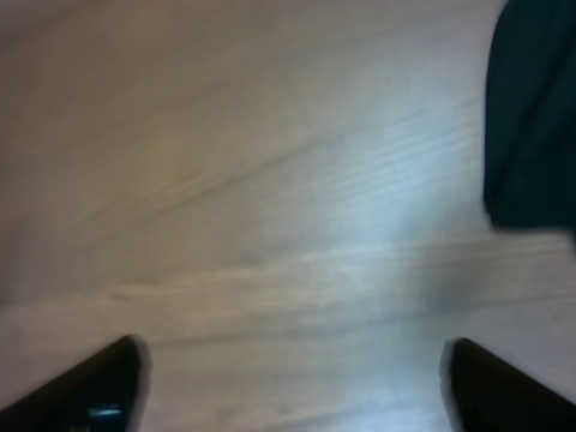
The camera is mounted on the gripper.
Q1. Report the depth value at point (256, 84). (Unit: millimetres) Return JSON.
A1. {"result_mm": 442}

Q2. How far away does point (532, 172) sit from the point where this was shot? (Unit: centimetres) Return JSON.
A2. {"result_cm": 33.0}

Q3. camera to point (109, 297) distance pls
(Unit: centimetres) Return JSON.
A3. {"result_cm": 51.9}

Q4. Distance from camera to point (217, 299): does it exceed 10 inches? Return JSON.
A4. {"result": true}

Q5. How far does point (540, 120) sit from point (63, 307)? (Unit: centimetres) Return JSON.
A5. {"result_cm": 61.3}

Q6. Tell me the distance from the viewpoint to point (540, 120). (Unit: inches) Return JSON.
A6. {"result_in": 12.8}

